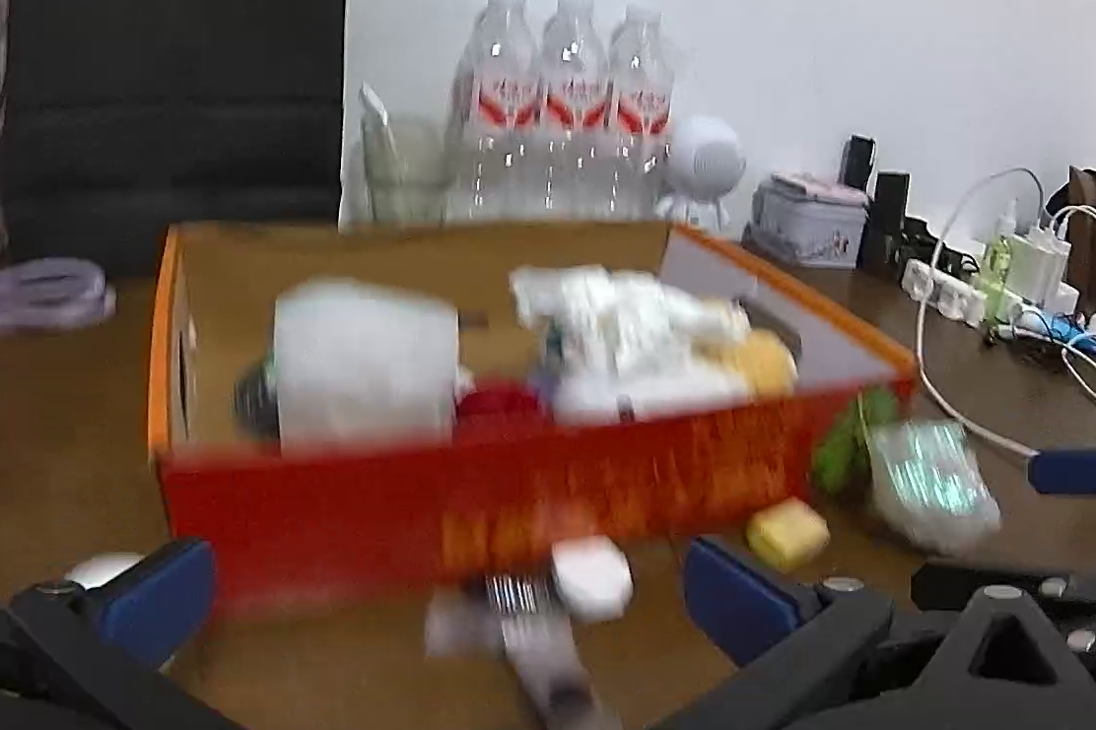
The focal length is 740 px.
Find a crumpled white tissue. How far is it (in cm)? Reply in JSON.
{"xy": [603, 302], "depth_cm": 32.9}
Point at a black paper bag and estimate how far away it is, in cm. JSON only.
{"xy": [179, 36], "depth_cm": 46.1}
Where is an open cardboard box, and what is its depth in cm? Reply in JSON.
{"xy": [485, 499], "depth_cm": 24.3}
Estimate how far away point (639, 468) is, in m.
0.260
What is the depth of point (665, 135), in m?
0.635
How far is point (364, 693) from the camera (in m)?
0.216
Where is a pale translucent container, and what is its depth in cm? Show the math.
Pixel: (367, 371)
Edges: (269, 365), (459, 356)
Size in the image = sqrt((459 - 269)**2 + (365 - 356)**2) = 190 px
Real size ~ 6.9 cm
Depth = focal length * real size / size in the image = 740 * 6.9 / 190 = 26.9 cm
